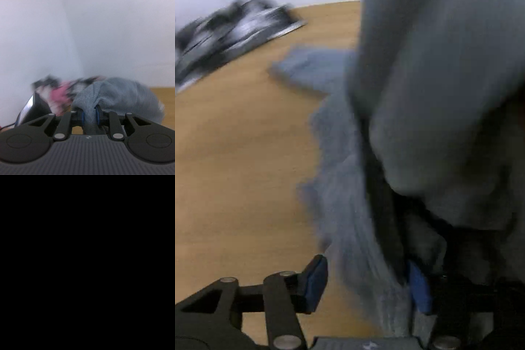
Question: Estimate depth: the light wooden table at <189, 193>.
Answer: ~0.290 m

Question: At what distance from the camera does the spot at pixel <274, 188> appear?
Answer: ~0.282 m

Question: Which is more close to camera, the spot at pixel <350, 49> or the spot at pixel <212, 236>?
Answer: the spot at pixel <212, 236>

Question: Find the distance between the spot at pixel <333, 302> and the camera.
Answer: ~0.212 m

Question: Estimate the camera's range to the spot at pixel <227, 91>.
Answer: ~0.398 m

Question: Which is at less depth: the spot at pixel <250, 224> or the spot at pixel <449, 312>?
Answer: the spot at pixel <449, 312>

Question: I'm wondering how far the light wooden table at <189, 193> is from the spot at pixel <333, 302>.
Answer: ~0.213 m

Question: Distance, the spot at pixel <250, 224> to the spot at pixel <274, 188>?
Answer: ~0.045 m

